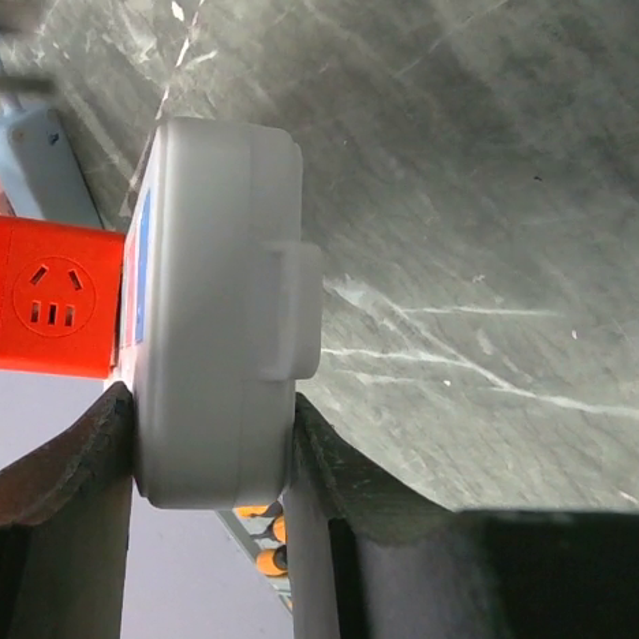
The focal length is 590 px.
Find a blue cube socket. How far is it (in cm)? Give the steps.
Position in the image: (21, 135)
Opposite edges: (5, 190), (75, 161)
Apparent span = √((75 - 5)² + (190 - 161)²) = 76 px
True span ≈ 4.8 cm
Depth = focal length × true span / apparent span = 590 × 4.8 / 76 = 37.3 cm
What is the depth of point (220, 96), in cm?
22.1
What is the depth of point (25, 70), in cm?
36.6
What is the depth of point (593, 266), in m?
0.14
